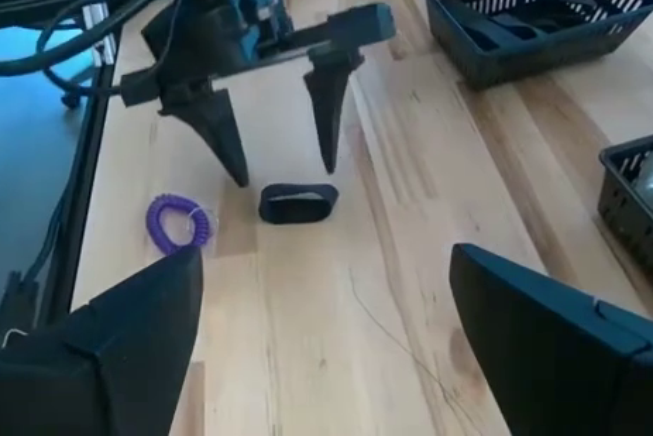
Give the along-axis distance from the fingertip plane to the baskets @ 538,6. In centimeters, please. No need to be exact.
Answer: 35
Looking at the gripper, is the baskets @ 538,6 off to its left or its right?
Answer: right
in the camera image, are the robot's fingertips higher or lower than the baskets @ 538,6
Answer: lower
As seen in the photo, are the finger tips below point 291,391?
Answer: no
